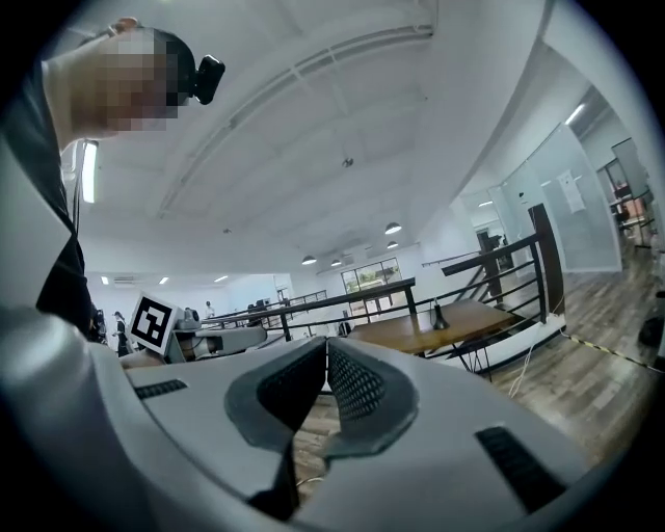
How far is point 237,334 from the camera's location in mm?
176

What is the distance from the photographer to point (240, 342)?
17.3cm
